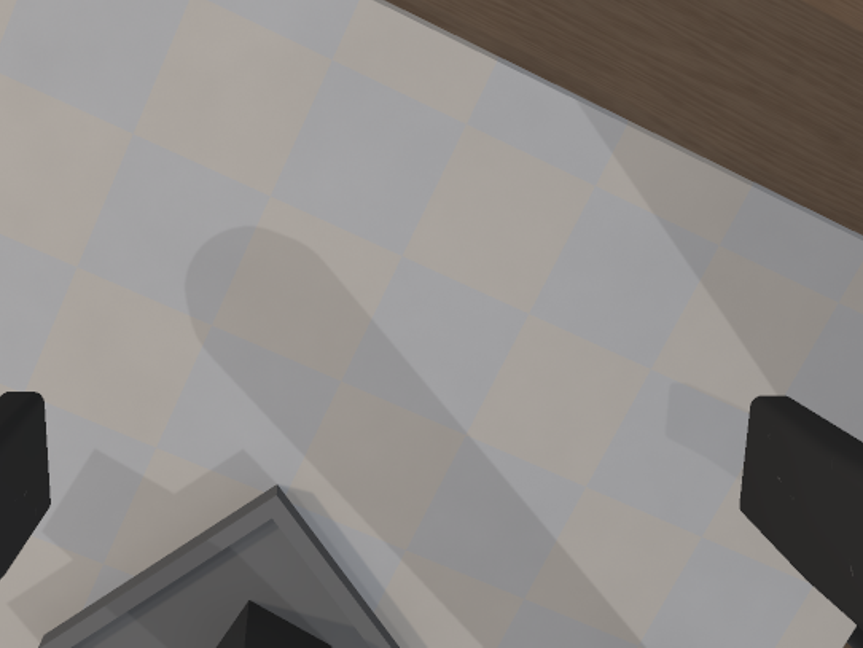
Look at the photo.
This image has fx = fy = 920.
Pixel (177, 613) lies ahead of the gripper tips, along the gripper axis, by 228 millimeters.
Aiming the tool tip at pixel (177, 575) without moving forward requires 74 millimeters to the left and 151 millimeters down.
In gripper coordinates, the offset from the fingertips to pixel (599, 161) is 96 millimeters to the right, 18 millimeters up and 237 millimeters forward.
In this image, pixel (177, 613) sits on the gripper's left.
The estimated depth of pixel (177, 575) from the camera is 382 millimeters.
